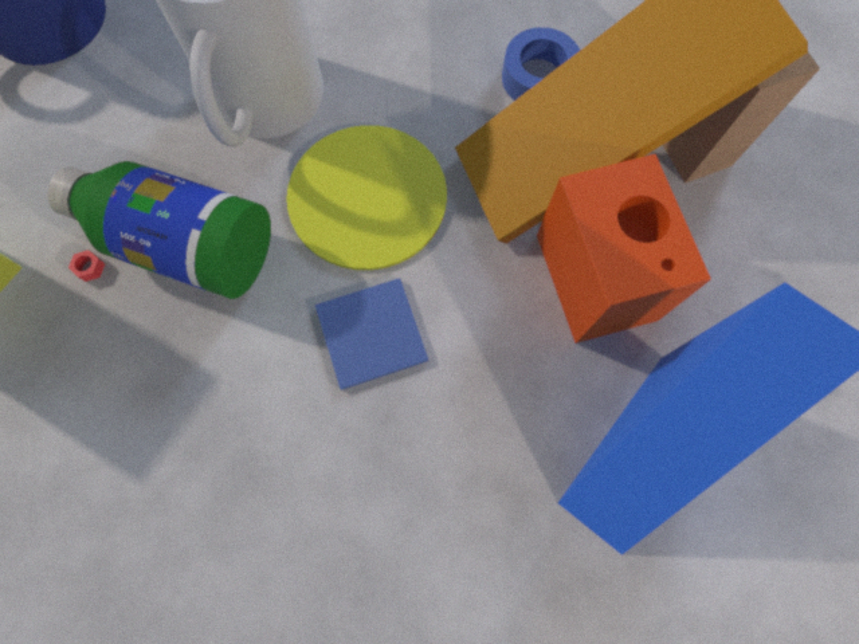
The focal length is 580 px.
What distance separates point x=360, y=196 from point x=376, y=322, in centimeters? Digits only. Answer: 9
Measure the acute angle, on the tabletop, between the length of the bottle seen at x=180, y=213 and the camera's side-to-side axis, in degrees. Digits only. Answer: 20
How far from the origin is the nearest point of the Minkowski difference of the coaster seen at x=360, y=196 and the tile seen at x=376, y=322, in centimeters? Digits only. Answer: 1
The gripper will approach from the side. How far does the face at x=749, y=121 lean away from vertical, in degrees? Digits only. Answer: 0
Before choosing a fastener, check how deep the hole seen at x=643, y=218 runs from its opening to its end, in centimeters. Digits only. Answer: 2
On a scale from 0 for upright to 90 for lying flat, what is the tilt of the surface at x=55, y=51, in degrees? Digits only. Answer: 0
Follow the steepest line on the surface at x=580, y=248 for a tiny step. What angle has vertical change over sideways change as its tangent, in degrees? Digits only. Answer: 89
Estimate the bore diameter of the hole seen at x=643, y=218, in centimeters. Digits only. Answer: 3
